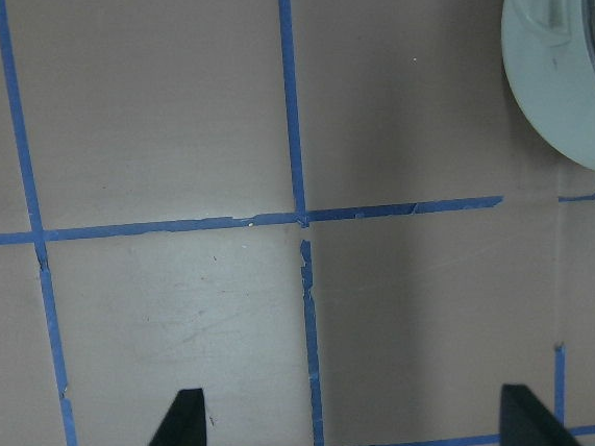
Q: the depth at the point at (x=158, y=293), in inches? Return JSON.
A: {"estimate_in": 17.9}
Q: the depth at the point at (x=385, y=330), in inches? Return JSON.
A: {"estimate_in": 18.1}
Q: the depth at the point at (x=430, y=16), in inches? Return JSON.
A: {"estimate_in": 16.2}
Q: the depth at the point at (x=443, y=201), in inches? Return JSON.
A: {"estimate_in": 17.2}
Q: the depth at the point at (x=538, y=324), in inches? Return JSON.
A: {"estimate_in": 18.0}
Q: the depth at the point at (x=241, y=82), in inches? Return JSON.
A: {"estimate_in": 16.6}
